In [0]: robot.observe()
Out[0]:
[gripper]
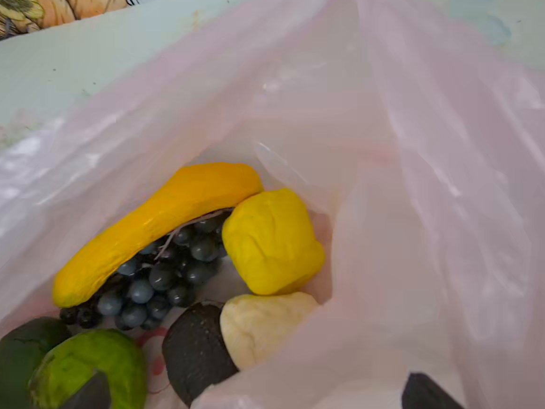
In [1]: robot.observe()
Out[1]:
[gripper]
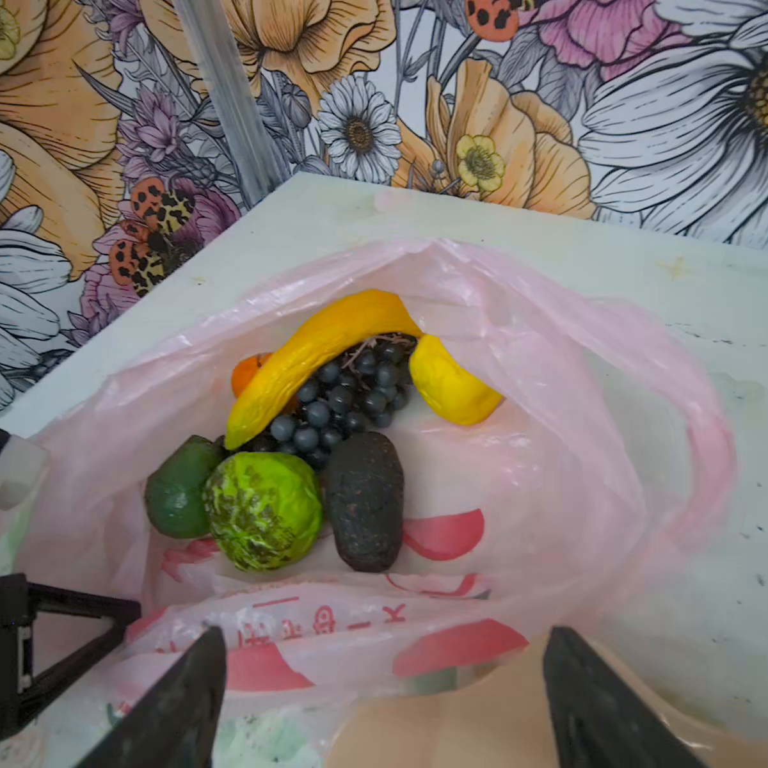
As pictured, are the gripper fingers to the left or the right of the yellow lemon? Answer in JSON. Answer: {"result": "left"}
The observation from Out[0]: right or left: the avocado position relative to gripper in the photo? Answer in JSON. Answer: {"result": "left"}
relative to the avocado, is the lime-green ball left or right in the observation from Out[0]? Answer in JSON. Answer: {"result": "right"}
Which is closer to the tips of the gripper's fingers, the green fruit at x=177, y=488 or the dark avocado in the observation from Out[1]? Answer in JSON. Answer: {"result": "dark avocado"}
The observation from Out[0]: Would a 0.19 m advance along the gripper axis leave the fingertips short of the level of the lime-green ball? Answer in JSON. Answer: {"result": false}
